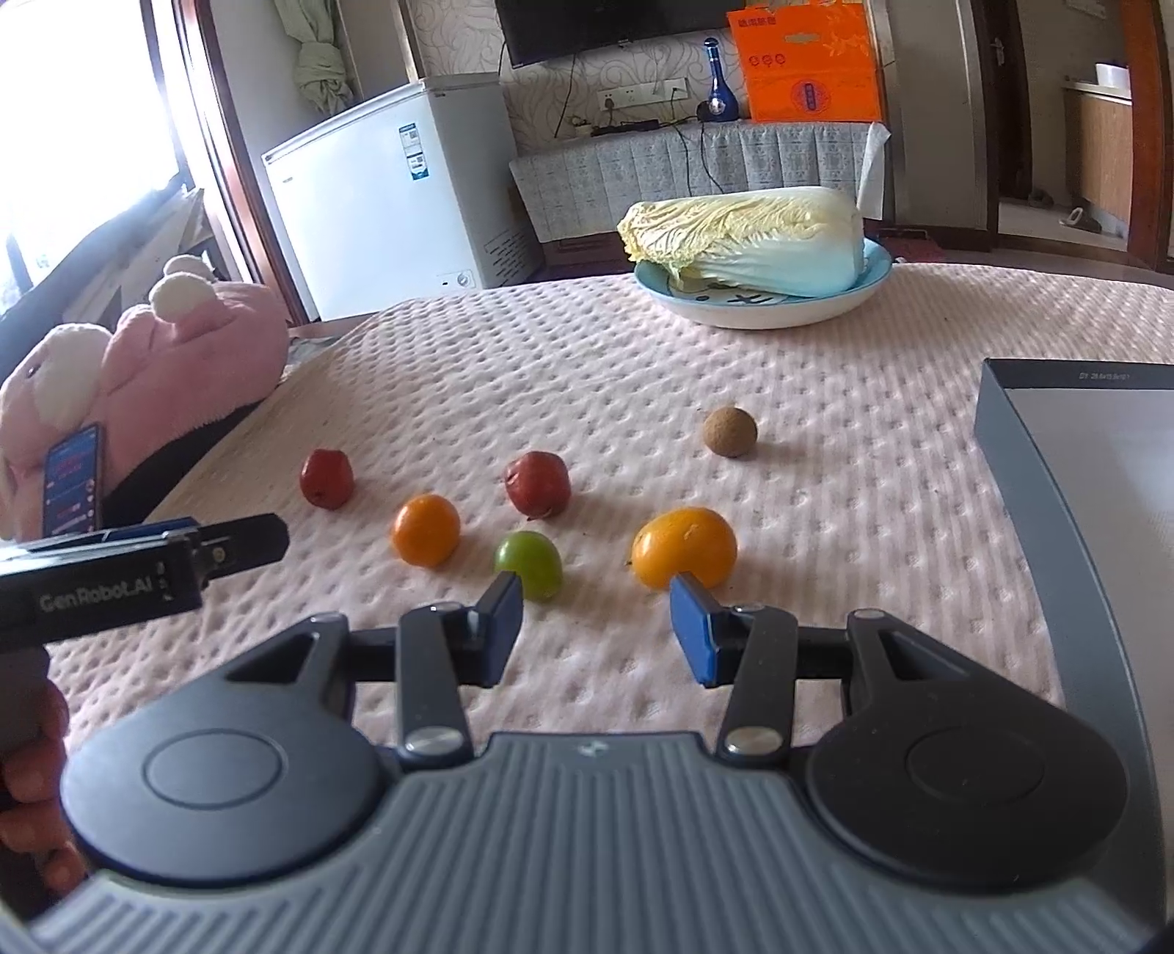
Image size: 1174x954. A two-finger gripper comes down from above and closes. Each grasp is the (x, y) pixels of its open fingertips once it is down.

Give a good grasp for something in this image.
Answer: [[500, 532], [580, 462]]

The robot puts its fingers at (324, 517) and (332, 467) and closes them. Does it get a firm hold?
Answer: Yes

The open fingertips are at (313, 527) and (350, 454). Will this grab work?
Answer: Yes

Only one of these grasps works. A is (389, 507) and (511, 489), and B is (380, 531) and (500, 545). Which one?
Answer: B

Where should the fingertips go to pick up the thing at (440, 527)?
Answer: [[382, 571], [484, 514]]

